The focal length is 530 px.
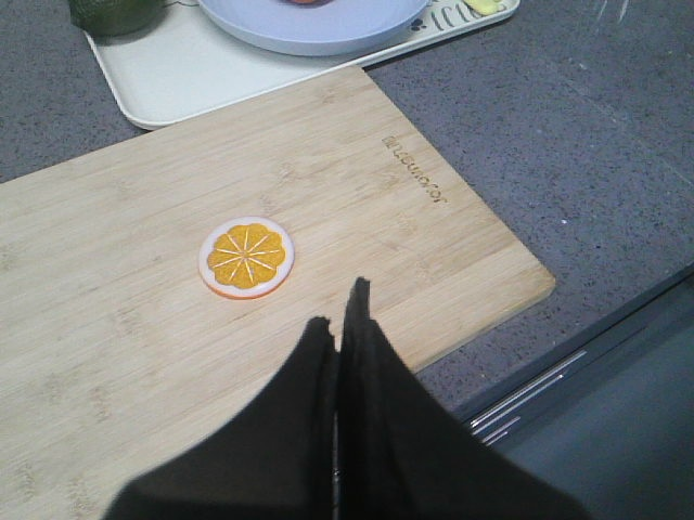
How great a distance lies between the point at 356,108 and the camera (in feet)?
1.333

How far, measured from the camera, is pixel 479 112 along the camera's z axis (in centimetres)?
43.0

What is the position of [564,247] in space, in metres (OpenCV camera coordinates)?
(0.144, 0.008, 0.354)

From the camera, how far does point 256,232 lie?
0.333 meters

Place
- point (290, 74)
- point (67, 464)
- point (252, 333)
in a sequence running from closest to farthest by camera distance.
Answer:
point (67, 464) < point (252, 333) < point (290, 74)

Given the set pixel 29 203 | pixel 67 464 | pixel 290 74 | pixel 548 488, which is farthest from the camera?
pixel 290 74

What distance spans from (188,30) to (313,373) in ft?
1.492

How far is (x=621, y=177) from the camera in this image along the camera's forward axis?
0.392 m

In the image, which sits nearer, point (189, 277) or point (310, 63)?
point (189, 277)

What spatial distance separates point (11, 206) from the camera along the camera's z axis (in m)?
0.338

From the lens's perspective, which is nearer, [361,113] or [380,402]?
[380,402]

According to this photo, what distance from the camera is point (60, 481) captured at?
0.821ft

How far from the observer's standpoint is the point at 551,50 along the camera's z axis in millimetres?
479

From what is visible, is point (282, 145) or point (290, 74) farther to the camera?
point (290, 74)

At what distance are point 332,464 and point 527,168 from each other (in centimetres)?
34.7

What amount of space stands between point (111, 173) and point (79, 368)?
0.137 m

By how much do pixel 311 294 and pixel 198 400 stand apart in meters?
0.084

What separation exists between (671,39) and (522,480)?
0.553m

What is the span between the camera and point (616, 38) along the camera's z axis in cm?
49.3

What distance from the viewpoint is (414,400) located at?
84 millimetres

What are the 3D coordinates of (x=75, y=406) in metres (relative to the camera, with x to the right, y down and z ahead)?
(-0.137, 0.086, 0.270)

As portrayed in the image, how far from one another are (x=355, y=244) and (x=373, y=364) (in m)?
0.240

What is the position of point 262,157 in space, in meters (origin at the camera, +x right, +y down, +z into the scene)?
(-0.060, -0.055, 0.375)
